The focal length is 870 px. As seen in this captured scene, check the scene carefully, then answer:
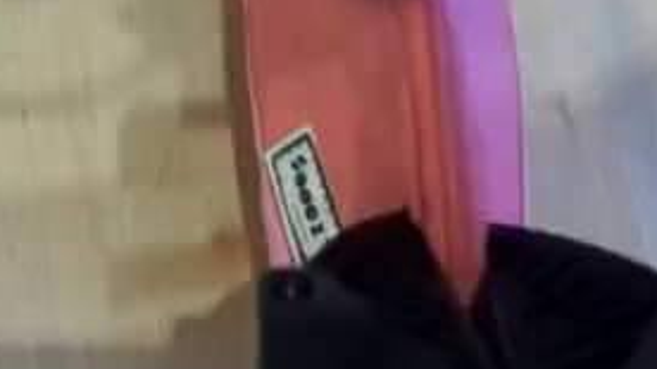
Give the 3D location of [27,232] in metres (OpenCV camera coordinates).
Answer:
(-0.095, 0.015, 0.267)

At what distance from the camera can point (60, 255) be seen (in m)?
0.267

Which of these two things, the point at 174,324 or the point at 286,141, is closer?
the point at 286,141

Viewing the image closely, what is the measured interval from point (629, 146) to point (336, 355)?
0.211m

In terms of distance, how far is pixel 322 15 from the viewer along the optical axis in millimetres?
216

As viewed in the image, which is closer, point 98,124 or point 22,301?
point 22,301

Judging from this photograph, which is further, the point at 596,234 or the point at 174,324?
the point at 596,234

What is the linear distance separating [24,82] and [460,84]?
0.158 meters

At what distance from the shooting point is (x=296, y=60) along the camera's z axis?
8.67 inches

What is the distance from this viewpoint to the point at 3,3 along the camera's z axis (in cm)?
28.9

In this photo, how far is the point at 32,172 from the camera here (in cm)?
27.3

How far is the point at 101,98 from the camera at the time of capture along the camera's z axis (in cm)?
28.6

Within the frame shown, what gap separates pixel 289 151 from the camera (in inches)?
8.72

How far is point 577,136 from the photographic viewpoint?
12.60 inches

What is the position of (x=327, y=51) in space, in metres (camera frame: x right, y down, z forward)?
(-0.001, -0.033, 0.215)

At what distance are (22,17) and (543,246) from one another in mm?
196

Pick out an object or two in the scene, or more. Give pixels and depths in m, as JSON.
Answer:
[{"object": "small white label", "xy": [303, 194], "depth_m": 0.219}]

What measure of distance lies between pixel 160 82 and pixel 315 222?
0.102 metres
